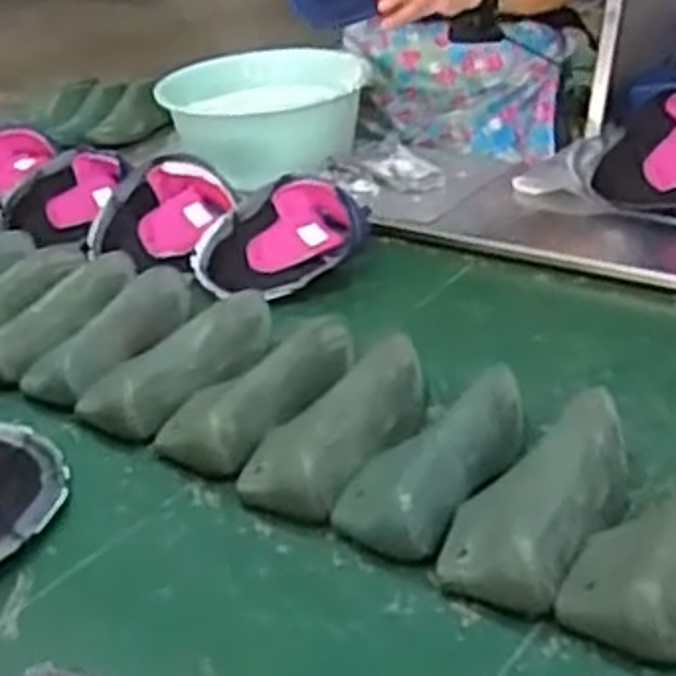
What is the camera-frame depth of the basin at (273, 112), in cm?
161.5
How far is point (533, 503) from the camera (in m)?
0.796
